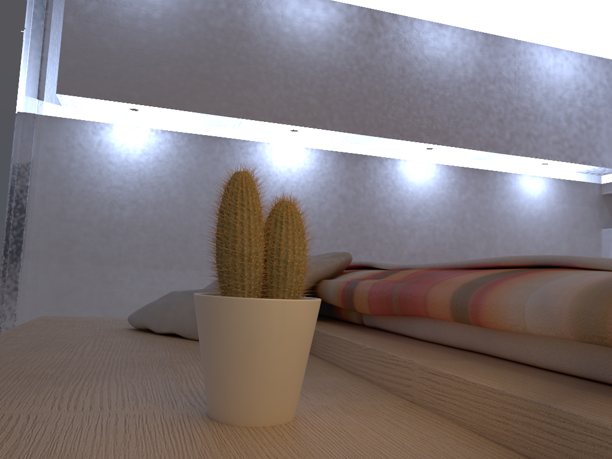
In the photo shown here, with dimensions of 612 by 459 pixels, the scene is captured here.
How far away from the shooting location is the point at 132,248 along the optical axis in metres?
3.06

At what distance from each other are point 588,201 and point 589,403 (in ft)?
13.4

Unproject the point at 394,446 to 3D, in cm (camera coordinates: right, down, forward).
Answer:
(8, 20, 50)

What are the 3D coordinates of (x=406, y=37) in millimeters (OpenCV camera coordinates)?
(653, -1253, 3456)

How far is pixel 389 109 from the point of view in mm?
3379

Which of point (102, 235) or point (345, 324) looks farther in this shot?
point (102, 235)

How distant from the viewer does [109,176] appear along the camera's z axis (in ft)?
10.0

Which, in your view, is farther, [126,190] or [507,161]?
[507,161]

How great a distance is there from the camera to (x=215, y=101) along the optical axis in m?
3.05

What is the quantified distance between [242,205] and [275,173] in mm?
2801

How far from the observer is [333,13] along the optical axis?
331 cm

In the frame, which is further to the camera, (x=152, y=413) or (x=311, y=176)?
(x=311, y=176)

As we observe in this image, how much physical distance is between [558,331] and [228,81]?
2.78 m

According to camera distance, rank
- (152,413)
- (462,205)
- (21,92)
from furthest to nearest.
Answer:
(462,205) > (21,92) > (152,413)

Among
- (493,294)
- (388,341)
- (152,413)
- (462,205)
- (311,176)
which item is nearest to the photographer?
(152,413)

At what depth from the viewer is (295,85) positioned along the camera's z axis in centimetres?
320

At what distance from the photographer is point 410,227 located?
3610 mm

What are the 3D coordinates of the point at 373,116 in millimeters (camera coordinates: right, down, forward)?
(428, -710, 3342)

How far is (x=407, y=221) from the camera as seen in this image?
3.60m

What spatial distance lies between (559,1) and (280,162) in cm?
215

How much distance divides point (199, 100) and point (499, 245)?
7.58 feet

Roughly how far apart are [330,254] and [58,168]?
2191 millimetres

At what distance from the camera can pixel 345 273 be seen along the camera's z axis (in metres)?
1.39
